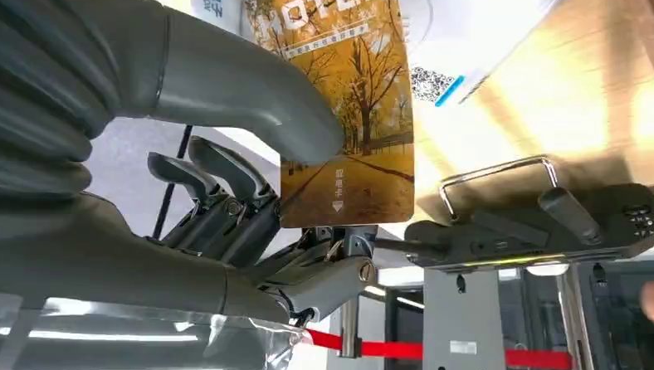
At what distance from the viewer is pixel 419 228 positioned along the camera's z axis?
321 millimetres

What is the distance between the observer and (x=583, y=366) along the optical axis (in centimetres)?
99.5

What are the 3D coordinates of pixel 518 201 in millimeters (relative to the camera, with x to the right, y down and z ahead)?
(169, 14, 311)

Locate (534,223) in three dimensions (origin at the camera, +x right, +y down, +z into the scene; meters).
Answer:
(0.155, 0.029, 0.263)

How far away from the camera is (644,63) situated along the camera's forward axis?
6.83 inches

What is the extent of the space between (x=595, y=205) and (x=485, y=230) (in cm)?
7.6

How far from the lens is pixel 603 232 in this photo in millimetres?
234

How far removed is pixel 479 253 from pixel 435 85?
179 mm

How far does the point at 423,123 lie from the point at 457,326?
868mm

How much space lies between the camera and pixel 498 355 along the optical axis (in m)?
0.863

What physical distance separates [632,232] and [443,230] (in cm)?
12.8

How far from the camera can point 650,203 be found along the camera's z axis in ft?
0.742

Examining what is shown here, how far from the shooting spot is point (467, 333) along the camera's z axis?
919 mm

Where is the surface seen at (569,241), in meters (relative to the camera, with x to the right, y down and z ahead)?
(0.170, 0.040, 0.245)

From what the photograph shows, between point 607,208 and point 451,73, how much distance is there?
174 millimetres

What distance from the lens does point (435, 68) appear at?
0.150 meters

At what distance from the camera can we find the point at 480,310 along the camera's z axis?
3.069 feet

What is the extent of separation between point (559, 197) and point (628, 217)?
0.476 ft
